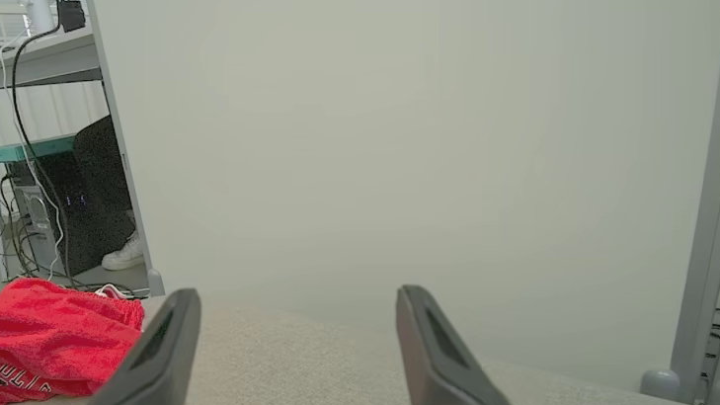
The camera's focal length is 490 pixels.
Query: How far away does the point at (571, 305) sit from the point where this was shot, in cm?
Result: It's 62.9 cm away.
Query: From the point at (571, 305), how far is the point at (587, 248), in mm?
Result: Just about 77 mm.
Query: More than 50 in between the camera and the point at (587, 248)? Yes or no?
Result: No.
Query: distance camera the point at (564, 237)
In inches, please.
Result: Maybe 24.3 in.
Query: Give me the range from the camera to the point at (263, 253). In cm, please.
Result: It's roughly 85.1 cm from the lens.
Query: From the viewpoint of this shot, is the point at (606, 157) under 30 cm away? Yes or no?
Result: No.
